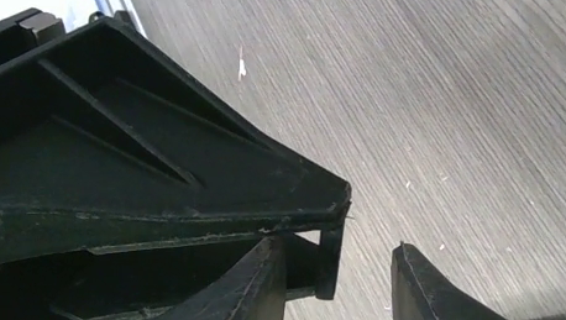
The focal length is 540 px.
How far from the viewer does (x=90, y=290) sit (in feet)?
0.49

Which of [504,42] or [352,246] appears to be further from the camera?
[352,246]

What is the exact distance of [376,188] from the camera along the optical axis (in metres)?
0.28

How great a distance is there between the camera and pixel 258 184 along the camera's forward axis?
13.0 cm

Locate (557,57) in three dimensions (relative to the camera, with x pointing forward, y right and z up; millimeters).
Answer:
(186, 100, 38)

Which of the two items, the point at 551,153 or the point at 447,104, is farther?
the point at 447,104

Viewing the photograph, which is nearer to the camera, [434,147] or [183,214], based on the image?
[183,214]

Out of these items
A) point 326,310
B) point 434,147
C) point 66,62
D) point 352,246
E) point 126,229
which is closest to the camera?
point 126,229

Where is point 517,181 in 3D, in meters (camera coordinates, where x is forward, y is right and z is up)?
(0.206, 0.094, -0.008)

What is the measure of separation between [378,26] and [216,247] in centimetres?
15.3

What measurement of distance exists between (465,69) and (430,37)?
2.5cm

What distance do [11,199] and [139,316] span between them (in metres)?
0.05

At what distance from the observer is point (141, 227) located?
0.391 ft

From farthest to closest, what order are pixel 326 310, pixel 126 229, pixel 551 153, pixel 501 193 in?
pixel 326 310
pixel 501 193
pixel 551 153
pixel 126 229

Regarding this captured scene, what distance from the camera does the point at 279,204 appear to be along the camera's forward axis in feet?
0.41

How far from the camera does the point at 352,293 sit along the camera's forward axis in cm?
30.3

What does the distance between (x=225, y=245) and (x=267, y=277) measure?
0.157 feet

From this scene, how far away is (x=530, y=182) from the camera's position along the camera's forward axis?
0.20m

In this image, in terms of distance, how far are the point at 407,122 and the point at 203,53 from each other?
0.715ft

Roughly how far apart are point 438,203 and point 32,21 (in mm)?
174

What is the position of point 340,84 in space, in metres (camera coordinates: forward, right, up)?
(0.291, 0.032, 0.041)

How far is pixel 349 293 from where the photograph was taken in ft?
1.00

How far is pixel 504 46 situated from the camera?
0.670 ft
